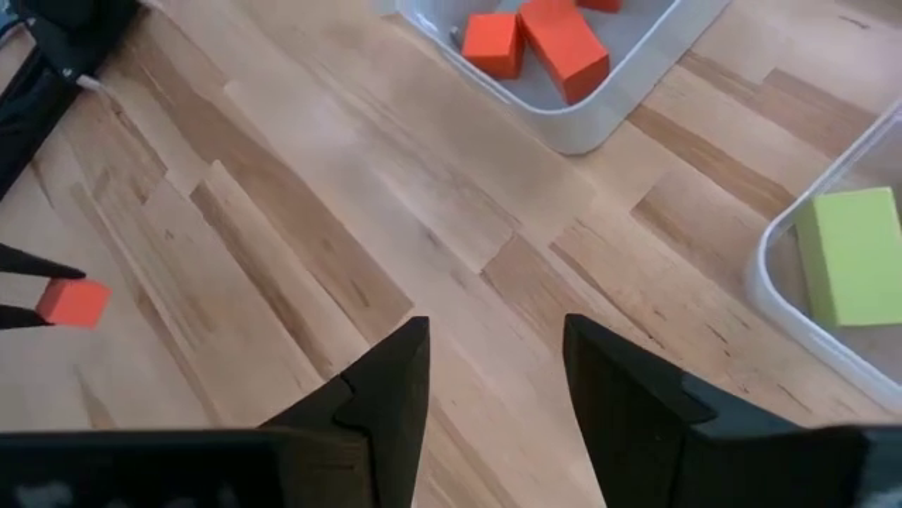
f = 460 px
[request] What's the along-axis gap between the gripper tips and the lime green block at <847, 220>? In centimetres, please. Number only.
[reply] 10.4
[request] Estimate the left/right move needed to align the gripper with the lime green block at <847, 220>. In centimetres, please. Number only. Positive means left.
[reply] -16.7
